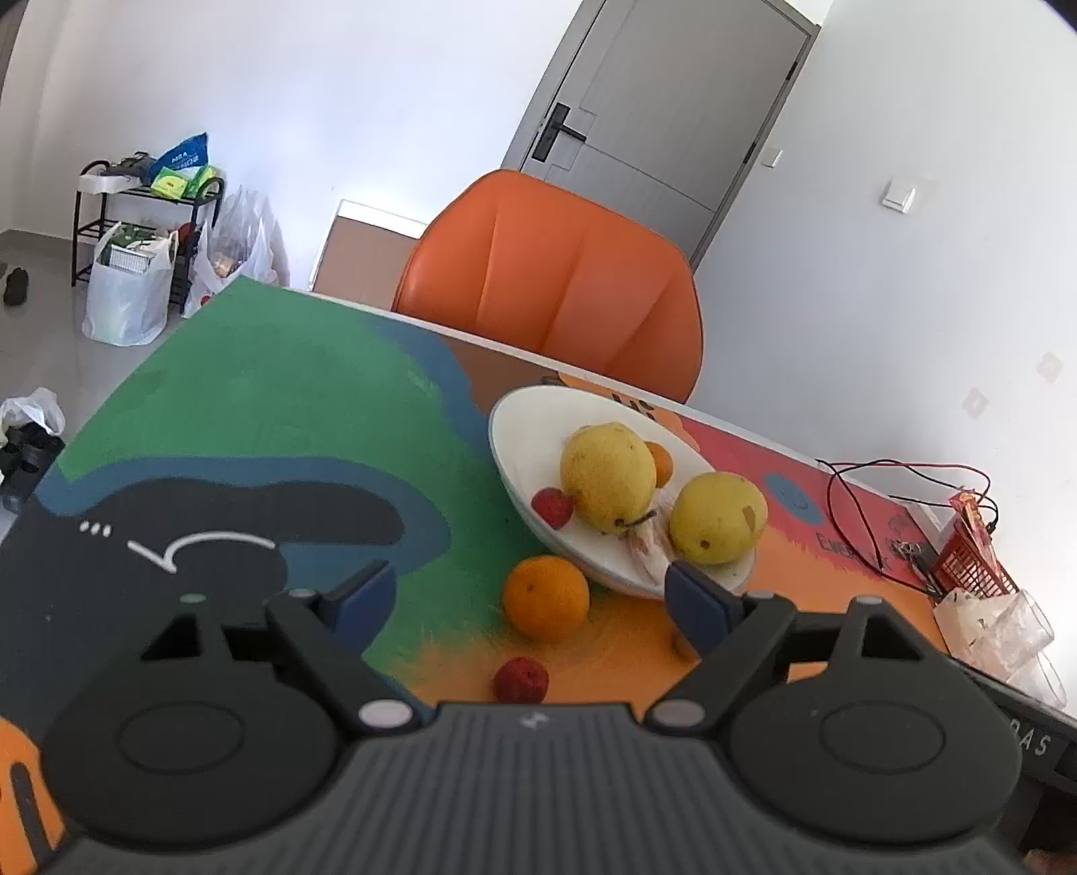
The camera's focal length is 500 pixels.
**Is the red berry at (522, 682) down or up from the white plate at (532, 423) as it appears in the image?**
down

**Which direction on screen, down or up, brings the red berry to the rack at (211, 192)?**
up

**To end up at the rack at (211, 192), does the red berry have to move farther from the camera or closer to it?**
farther

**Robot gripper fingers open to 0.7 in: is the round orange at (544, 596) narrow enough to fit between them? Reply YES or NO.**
NO

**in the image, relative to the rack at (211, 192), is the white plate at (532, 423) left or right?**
right

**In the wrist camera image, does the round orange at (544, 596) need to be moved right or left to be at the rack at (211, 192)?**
left

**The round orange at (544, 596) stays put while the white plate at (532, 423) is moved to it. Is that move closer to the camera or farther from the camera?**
closer

